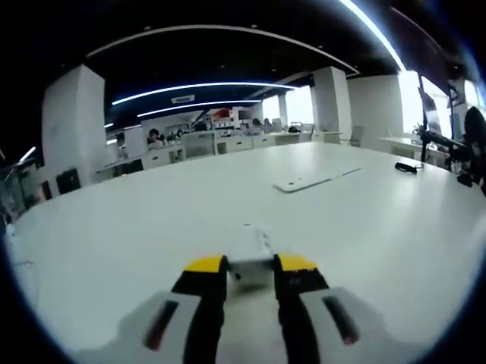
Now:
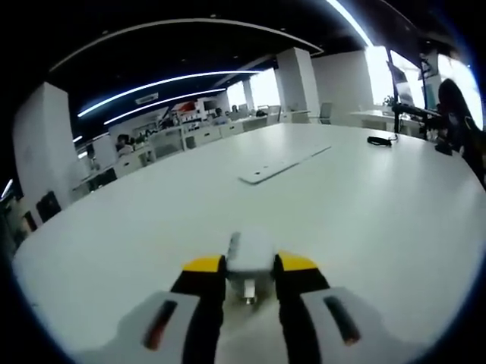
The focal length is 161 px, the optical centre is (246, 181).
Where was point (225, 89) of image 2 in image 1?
[260, 101]
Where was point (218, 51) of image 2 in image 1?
[257, 62]
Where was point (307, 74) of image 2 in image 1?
[341, 95]
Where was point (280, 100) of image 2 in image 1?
[314, 118]
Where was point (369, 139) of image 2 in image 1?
[397, 165]
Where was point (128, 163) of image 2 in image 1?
[157, 157]
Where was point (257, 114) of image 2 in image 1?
[290, 130]
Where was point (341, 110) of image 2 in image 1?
[372, 134]
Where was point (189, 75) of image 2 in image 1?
[226, 82]
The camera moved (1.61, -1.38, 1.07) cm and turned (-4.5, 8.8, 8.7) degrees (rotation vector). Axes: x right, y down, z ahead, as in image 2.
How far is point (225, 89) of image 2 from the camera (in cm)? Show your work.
Same point in image 1: (260, 101)
Lens distortion: too large to triangulate
Estimated depth ≈ 621.2 cm
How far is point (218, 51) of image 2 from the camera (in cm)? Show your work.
Same point in image 1: (257, 62)
Lens distortion: too large to triangulate
Estimated depth ≈ 308.8 cm
